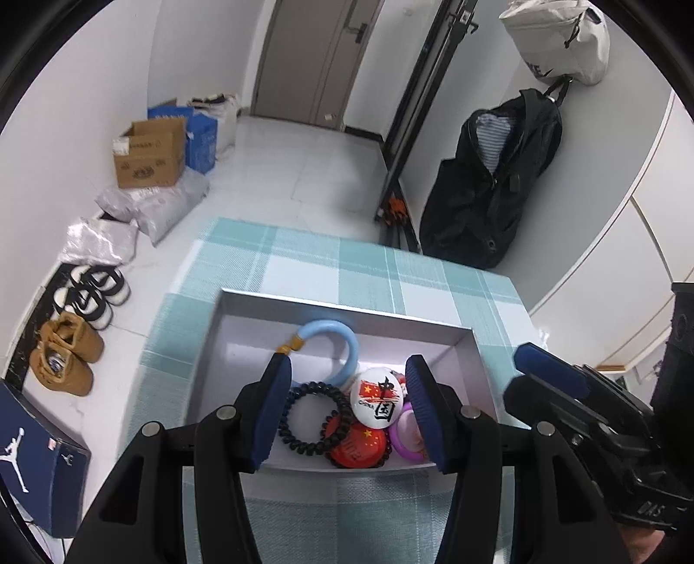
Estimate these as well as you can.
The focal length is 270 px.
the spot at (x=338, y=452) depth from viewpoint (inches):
5.9
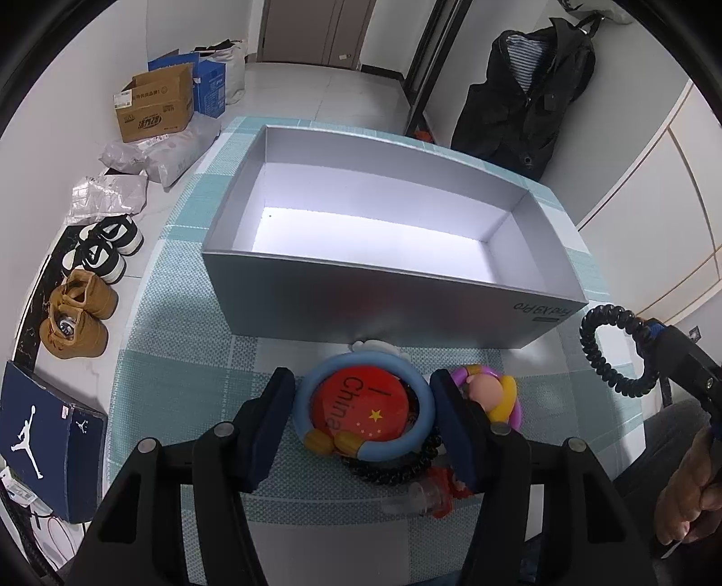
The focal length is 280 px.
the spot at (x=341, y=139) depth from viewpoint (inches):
5.6
